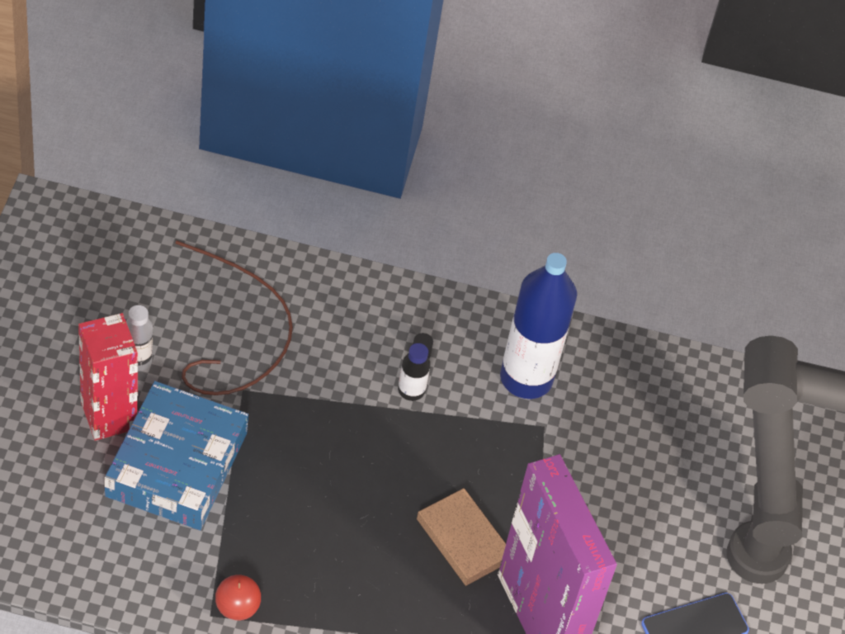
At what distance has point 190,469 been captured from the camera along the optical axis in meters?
3.407

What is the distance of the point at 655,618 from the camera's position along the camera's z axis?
11.157 feet

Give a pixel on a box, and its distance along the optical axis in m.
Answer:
(176, 455), 3.419 m

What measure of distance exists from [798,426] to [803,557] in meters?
0.246

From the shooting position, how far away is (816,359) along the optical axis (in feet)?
15.743

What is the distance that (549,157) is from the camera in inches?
198.80

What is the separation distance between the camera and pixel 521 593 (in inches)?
131.47

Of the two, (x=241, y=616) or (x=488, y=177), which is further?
(x=488, y=177)

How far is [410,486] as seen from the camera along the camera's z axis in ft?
11.483

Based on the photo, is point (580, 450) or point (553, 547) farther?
point (580, 450)

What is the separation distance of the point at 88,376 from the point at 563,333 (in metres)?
0.733

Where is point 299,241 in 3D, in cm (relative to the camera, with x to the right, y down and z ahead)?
(-26.3, -16.2, 483.4)

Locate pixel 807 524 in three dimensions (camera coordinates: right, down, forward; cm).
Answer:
(60.6, 32.7, 353.9)

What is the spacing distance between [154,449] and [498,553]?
1.794ft

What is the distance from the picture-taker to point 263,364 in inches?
141.92

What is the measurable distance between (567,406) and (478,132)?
1557mm

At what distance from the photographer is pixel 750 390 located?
307.0 centimetres

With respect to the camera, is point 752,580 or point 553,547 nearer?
point 553,547
